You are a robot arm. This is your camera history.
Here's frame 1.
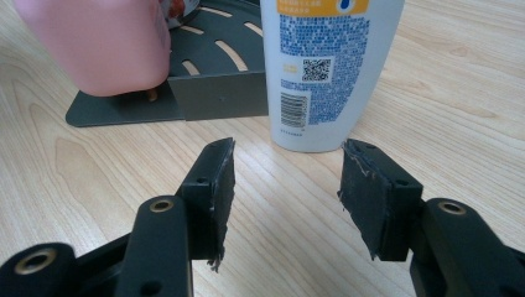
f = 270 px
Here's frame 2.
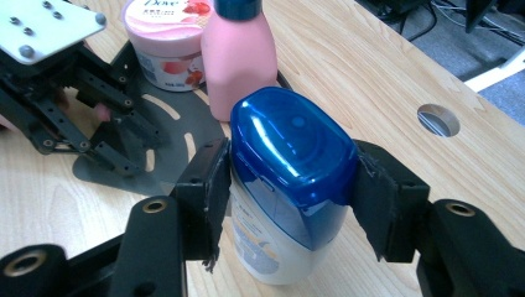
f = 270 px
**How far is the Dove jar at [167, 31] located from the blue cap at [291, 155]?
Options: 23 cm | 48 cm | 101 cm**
23 cm

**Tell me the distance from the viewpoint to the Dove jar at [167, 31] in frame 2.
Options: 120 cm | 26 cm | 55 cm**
26 cm

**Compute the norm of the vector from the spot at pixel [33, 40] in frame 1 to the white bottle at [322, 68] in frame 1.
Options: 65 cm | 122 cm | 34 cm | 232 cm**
34 cm

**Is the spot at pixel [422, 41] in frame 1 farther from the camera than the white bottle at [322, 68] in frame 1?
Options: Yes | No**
Yes

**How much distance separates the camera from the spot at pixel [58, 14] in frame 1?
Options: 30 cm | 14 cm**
14 cm

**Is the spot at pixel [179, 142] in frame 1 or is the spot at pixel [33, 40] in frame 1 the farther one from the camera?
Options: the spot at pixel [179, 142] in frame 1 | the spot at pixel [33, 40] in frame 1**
the spot at pixel [33, 40] in frame 1

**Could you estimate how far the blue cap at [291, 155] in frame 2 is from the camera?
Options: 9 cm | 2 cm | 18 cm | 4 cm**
9 cm

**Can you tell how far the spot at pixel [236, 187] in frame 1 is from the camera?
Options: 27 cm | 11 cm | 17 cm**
17 cm

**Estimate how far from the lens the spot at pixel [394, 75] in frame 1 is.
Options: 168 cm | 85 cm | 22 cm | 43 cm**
22 cm

